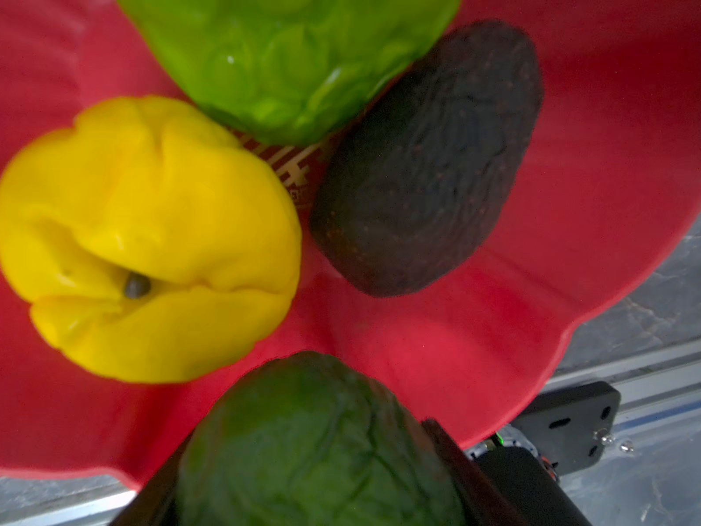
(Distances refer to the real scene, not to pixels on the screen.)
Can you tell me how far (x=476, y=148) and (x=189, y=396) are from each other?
0.410 ft

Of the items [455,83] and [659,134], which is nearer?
[455,83]

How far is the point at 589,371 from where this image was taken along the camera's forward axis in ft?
0.689

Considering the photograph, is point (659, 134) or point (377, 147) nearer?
point (377, 147)

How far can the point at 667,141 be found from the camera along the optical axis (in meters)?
0.102

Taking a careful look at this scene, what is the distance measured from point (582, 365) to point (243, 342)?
0.741 feet

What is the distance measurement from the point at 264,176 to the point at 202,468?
6.0 centimetres

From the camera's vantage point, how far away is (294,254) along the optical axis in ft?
0.245

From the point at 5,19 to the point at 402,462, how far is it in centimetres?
14.8

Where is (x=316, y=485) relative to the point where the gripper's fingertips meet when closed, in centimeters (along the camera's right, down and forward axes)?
(0.4, -1.1, -3.8)

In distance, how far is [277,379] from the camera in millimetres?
72

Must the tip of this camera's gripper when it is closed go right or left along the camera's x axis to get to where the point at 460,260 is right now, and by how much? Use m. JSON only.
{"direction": "right", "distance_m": 0.042}

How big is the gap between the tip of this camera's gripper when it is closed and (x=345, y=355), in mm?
38

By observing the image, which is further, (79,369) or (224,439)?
(79,369)

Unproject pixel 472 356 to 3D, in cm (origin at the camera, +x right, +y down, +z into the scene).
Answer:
(5.0, 3.6, 12.7)

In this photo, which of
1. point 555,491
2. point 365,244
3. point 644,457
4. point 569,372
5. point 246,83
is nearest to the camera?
point 246,83

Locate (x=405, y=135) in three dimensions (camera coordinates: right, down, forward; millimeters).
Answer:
(13, -29, 73)

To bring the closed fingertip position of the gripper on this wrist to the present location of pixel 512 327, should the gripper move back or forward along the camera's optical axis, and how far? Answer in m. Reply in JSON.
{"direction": "forward", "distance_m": 0.028}

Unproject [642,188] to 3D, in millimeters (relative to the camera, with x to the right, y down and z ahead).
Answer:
(95, -23, 108)

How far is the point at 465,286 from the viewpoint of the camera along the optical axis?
0.433ft

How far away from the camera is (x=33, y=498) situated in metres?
0.137

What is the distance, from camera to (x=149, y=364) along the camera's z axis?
61mm

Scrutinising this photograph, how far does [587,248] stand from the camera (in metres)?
0.115

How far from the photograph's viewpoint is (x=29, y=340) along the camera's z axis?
0.271 feet

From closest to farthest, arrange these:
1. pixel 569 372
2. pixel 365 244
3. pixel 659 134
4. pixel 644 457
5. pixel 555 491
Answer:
pixel 365 244
pixel 659 134
pixel 555 491
pixel 569 372
pixel 644 457

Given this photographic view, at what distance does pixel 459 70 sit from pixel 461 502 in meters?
0.094

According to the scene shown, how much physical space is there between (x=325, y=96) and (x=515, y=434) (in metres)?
0.205
